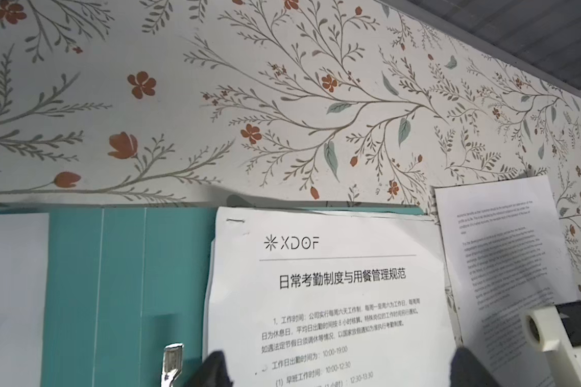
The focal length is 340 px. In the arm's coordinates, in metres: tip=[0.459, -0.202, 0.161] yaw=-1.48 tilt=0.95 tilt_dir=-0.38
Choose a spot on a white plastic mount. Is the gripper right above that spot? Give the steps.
White plastic mount: pixel (561, 338)
Going straight down, the gripper lands at: (207, 337)
Gap right in the image ≈ 0.255 m
Gap up in the image ≈ -0.007 m
Image right, in the arm's axes = (cos(yaw), sin(yaw)) = (cos(-1.48), sin(-1.48)) = (0.091, -0.996)
Image up, in the arm's axes = (-sin(yaw), cos(yaw)) = (0.996, 0.091)
Move = gap right × image right + gap up × image up = 0.255 × (0.091, -0.996) + (-0.007) × (0.996, 0.091) = (0.016, -0.255) m
New position = tip + move = (0.459, -0.202) + (0.016, -0.255) = (0.475, -0.457) m
Length of the move = √(0.016² + (-0.255)²) = 0.256 m
Lined up (within 0.02 m)? 0.256 ≥ 0.02, so no
